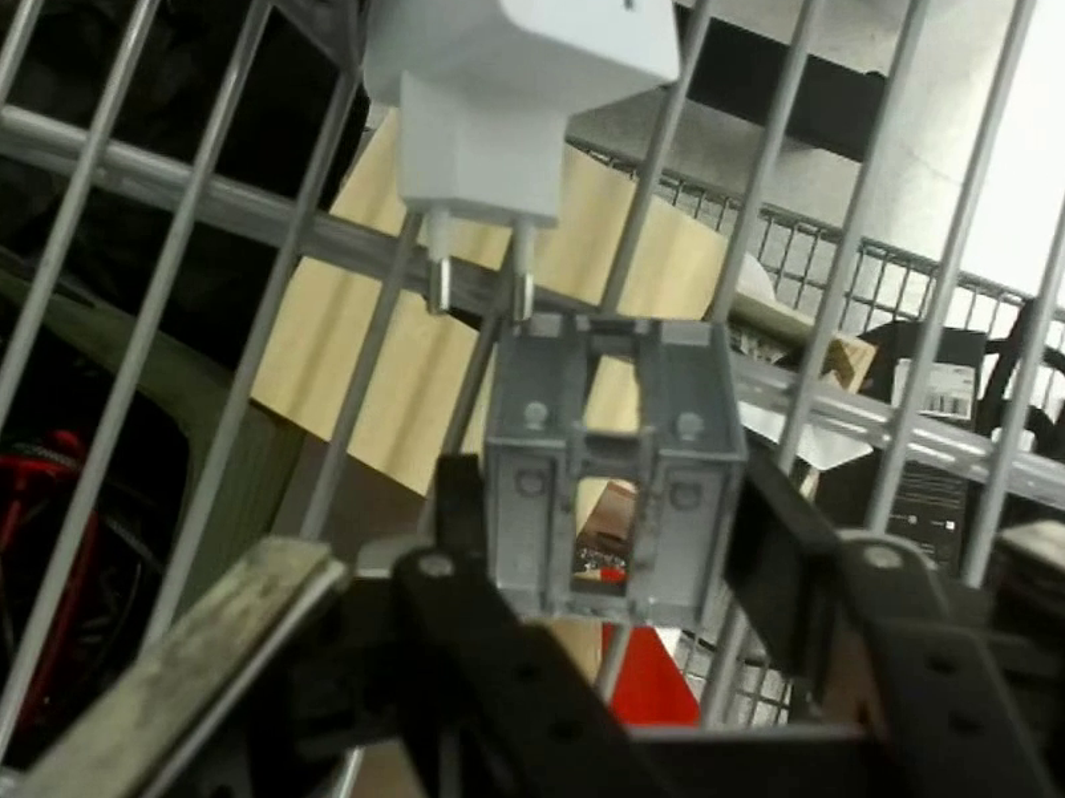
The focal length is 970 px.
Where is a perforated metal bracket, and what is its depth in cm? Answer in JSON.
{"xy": [677, 457], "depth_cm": 16.0}
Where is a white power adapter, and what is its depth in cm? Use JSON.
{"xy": [518, 25], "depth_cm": 14.8}
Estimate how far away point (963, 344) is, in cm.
74.7
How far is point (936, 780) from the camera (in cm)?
7.8
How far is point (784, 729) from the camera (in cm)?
9.9
